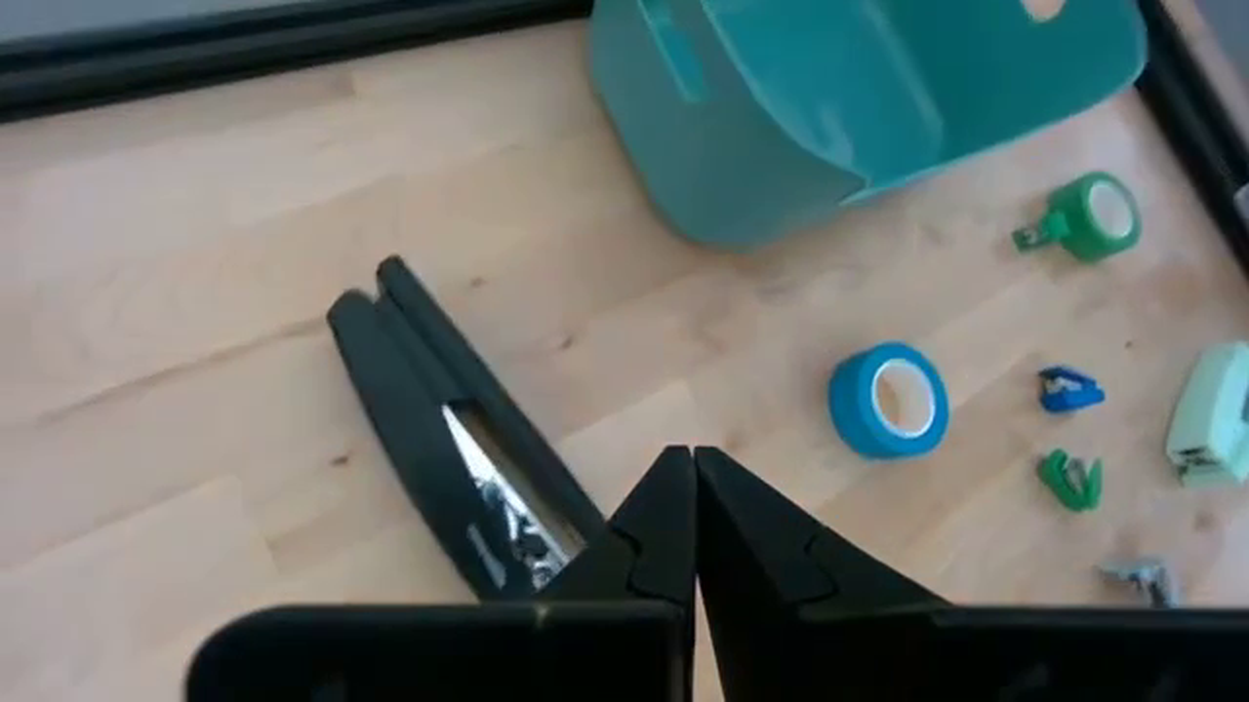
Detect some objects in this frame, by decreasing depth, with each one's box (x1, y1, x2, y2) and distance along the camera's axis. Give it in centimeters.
green tape roll: [1013, 172, 1142, 263]; 44.1 cm
green clip: [1013, 213, 1071, 252]; 43.3 cm
blue clip: [1038, 367, 1105, 413]; 40.0 cm
green clip: [1038, 448, 1103, 513]; 38.3 cm
blue tape roll: [827, 341, 950, 458]; 35.1 cm
black stapler: [328, 257, 605, 601]; 24.7 cm
teal plastic bin: [591, 0, 1146, 248]; 24.5 cm

